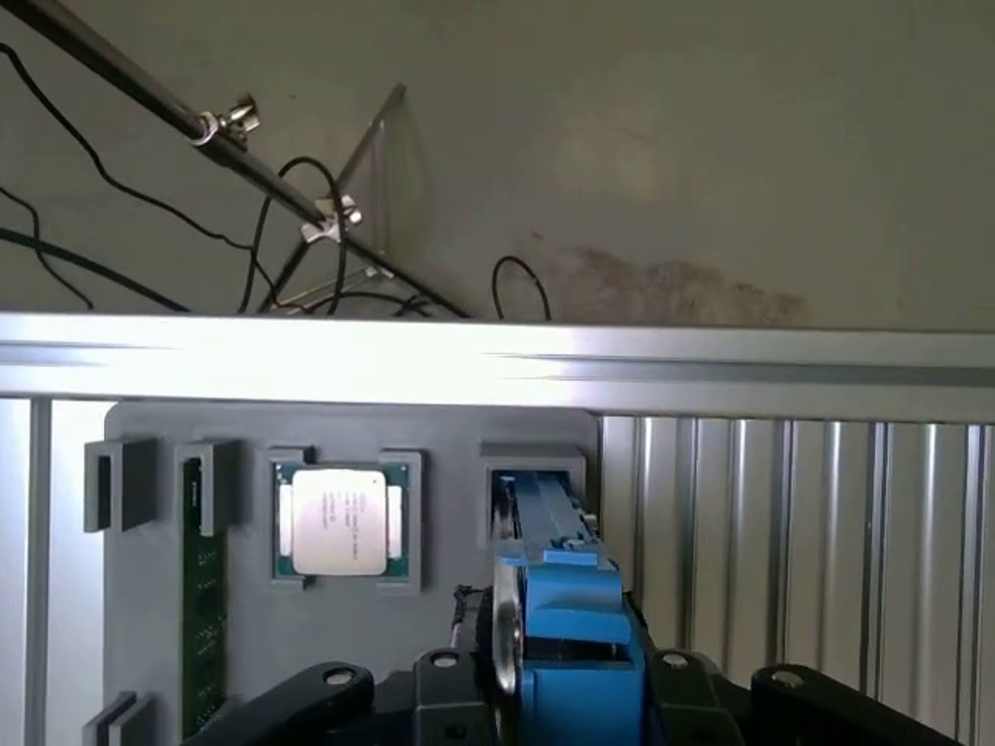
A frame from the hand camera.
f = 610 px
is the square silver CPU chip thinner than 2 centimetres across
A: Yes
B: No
B
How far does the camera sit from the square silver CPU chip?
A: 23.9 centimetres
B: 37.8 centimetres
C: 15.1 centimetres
A
